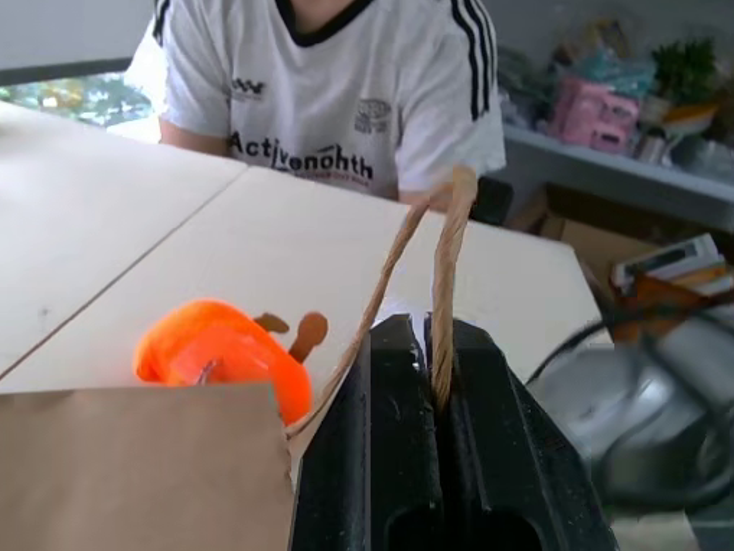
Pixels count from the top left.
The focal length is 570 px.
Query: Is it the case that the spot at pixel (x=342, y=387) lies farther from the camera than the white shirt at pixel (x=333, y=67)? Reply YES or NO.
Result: NO.
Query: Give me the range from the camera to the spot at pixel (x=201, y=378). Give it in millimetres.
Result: 276
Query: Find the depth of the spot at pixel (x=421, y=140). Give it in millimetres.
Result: 709
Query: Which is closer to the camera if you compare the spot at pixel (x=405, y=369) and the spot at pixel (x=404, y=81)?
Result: spot at pixel (x=405, y=369)
